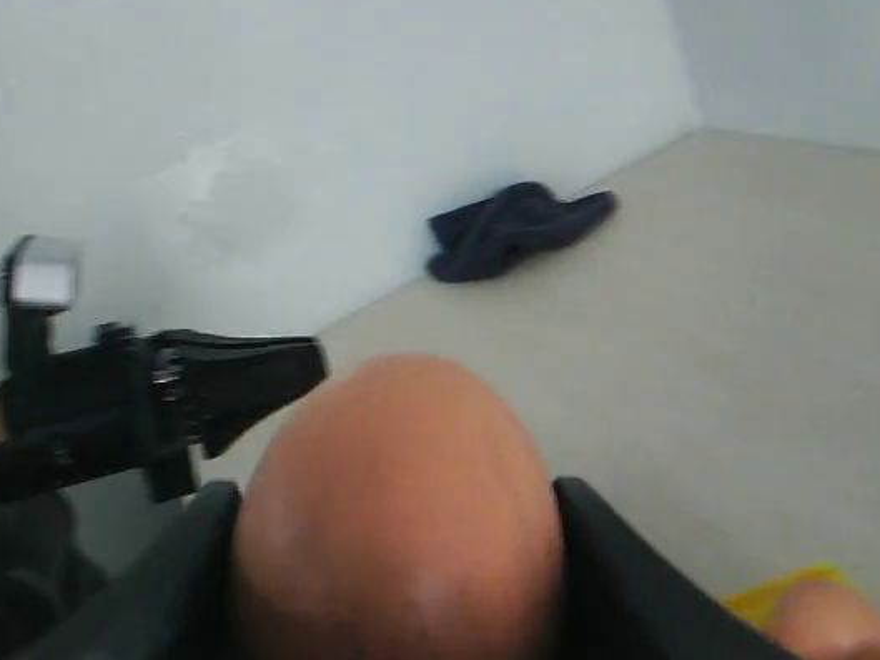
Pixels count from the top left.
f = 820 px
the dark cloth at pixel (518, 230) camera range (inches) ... 33.2
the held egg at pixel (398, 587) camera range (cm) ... 8.5
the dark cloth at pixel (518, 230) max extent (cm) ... 21.1
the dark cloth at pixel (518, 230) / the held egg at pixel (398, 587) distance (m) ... 0.776
